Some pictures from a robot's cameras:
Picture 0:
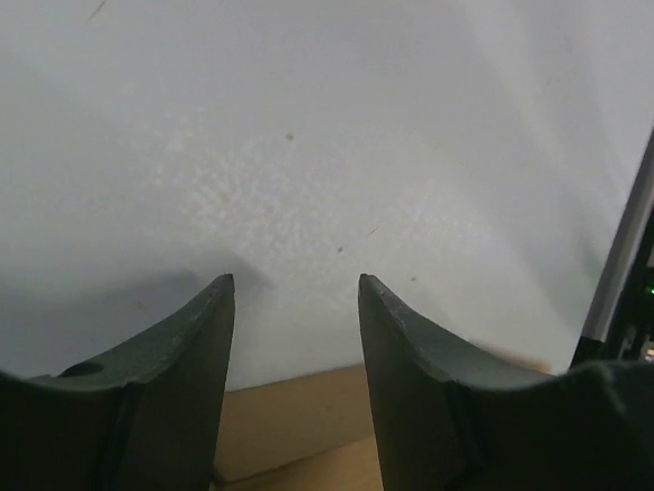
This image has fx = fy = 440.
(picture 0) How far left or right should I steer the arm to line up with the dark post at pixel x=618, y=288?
285 mm right

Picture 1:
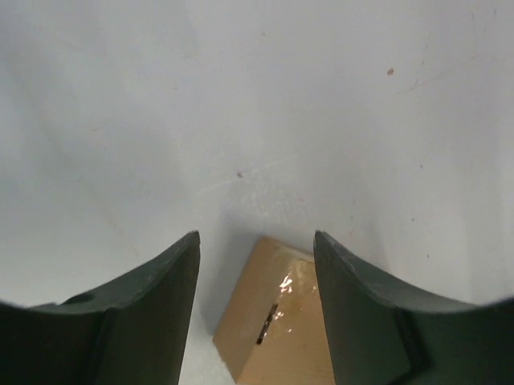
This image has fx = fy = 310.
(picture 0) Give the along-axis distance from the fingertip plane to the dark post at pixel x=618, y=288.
124 mm

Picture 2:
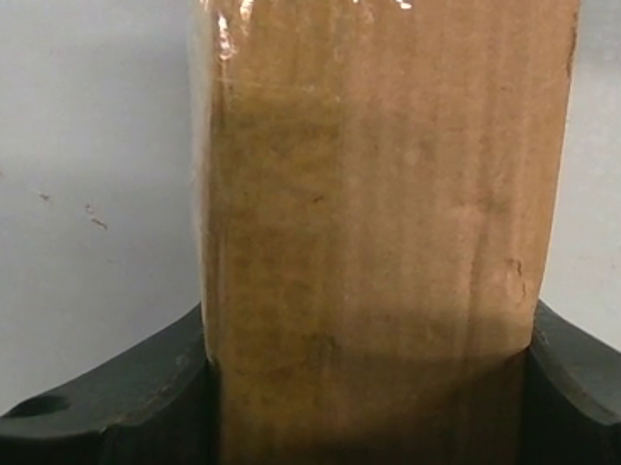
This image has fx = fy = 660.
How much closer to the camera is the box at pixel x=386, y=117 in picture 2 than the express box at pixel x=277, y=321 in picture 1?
118 mm

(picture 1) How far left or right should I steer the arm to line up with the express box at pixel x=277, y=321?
12 mm right

